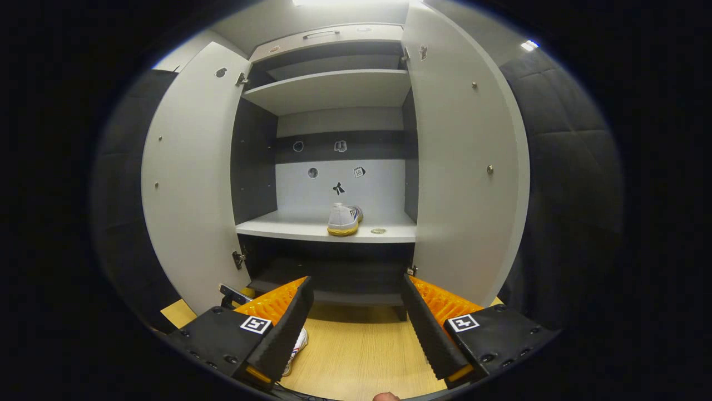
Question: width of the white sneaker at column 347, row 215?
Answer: The real-world width of the white sneaker at column 347, row 215 is close to 6 cm.

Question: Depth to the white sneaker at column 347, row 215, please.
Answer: The depth at the white sneaker at column 347, row 215 is 37 cm.

